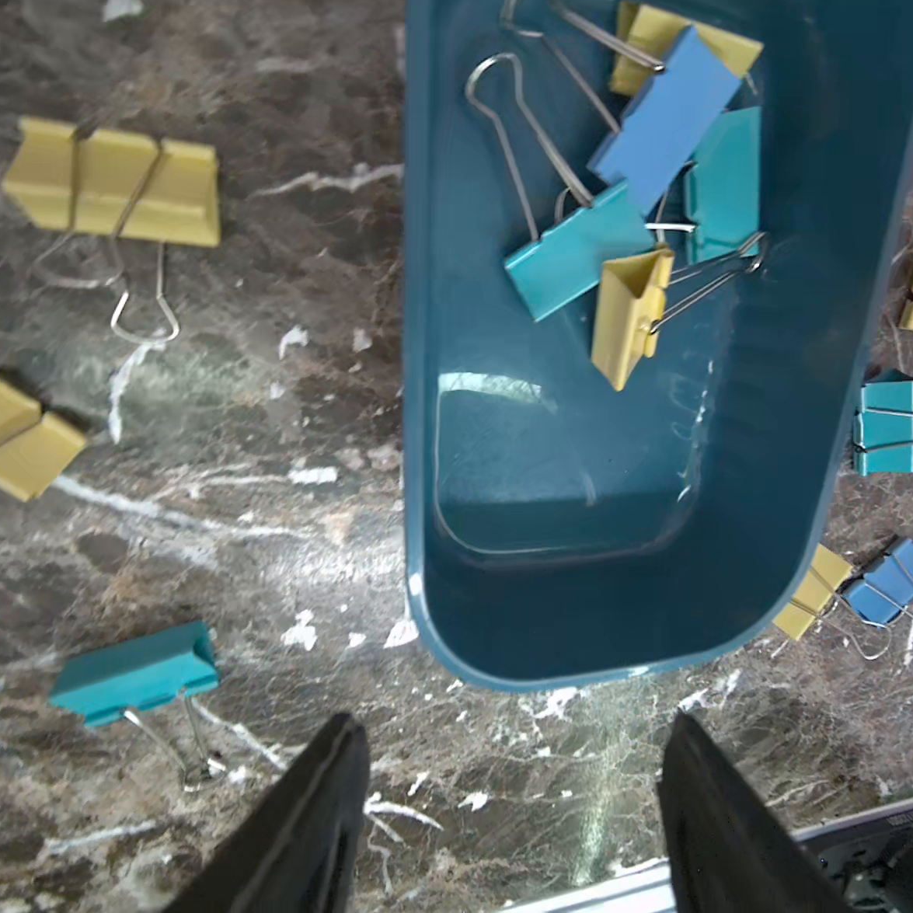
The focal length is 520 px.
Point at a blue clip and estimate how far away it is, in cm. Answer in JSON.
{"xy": [681, 99], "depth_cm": 18.3}
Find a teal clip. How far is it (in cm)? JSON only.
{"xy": [557, 266], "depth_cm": 19.4}
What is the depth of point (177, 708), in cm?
22.5
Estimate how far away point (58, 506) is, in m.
0.19
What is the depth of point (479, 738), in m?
0.28
